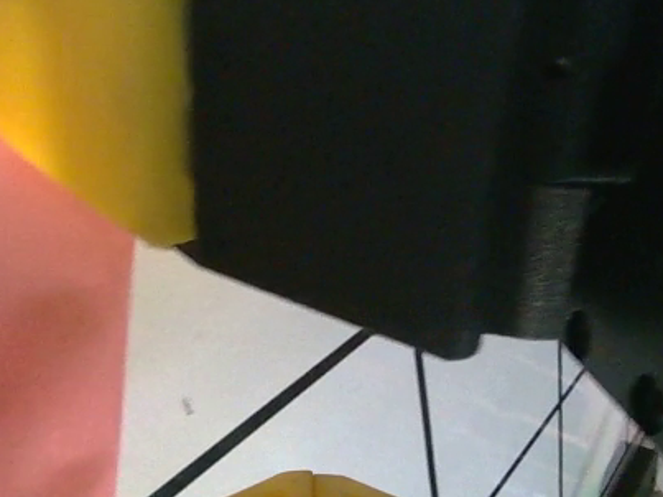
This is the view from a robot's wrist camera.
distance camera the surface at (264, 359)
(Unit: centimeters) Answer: 13
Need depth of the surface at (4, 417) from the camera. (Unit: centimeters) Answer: 9
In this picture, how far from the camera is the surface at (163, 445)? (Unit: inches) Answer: 5
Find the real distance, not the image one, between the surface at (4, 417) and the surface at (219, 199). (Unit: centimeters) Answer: 5
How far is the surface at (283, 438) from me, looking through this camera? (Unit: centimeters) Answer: 14
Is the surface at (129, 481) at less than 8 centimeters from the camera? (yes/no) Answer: no
